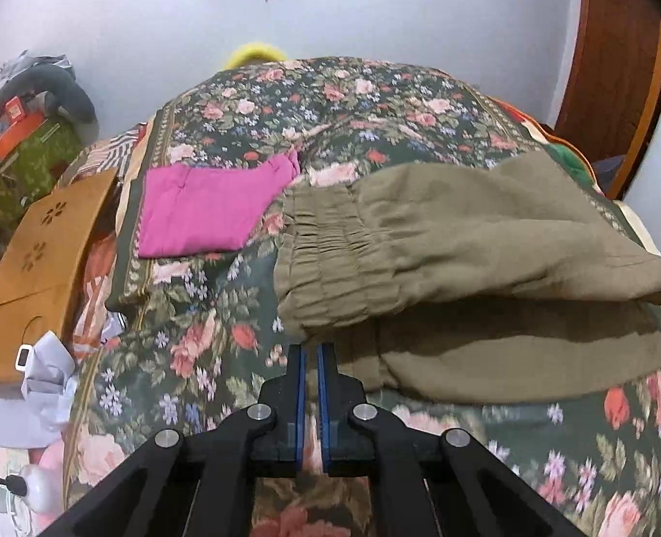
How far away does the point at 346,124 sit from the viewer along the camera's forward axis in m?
0.404

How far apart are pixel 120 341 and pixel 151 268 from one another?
0.389ft

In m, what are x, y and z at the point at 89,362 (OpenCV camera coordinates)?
(-0.231, 0.090, 0.208)

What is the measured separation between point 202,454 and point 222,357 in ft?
0.450

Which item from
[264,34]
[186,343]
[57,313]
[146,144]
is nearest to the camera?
[186,343]

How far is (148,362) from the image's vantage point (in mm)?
239

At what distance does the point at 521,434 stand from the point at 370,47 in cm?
162.6

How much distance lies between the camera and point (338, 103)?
0.570 metres

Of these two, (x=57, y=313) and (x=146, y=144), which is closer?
(x=57, y=313)

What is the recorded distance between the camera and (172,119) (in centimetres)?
52.7

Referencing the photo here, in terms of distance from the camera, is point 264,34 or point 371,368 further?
point 264,34

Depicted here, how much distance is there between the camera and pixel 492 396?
0.122 meters

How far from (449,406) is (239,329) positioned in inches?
5.71

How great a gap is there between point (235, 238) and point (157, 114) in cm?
48.5

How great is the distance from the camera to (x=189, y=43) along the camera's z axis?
962mm

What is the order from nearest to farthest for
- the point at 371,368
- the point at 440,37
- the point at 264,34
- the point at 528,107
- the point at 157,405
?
the point at 371,368
the point at 157,405
the point at 264,34
the point at 440,37
the point at 528,107

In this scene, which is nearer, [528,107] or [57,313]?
[57,313]

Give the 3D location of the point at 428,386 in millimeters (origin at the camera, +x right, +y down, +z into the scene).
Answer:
(48, 56, 131)

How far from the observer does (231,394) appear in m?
0.163

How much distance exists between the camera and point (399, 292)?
5.13 inches

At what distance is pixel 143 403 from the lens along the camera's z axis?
211 mm

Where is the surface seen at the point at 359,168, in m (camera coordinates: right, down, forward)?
(0.032, -0.106, 0.304)

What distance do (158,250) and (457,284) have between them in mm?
341
